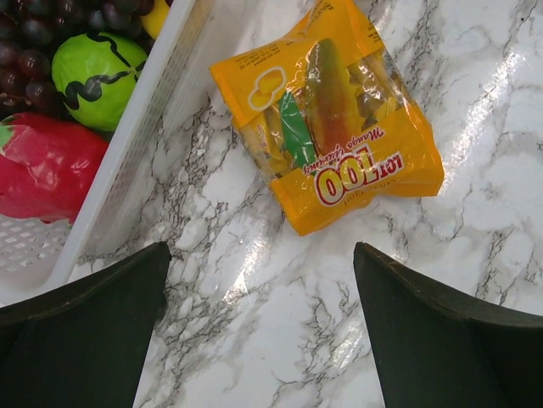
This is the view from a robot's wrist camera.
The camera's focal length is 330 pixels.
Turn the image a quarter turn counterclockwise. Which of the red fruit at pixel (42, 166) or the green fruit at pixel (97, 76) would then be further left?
the green fruit

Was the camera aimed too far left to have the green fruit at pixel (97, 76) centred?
no

